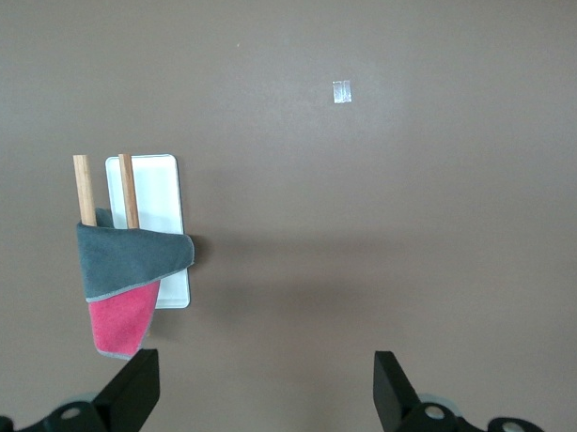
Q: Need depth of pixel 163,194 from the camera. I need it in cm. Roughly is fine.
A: 55cm
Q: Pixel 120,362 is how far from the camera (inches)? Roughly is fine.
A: 24in
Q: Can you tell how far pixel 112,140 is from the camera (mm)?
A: 550mm
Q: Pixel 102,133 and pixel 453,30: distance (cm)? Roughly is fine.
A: 53cm
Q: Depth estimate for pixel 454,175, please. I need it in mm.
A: 534mm
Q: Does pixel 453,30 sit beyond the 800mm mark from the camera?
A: no
